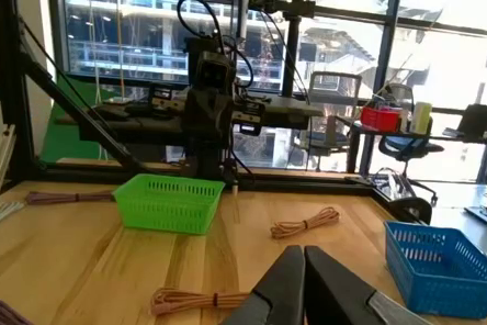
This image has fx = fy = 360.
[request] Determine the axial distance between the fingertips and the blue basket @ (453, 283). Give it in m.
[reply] Approx. 0.230m.
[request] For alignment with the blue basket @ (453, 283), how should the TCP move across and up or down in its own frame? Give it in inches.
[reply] Right by 7.2in, down by 6.5in.
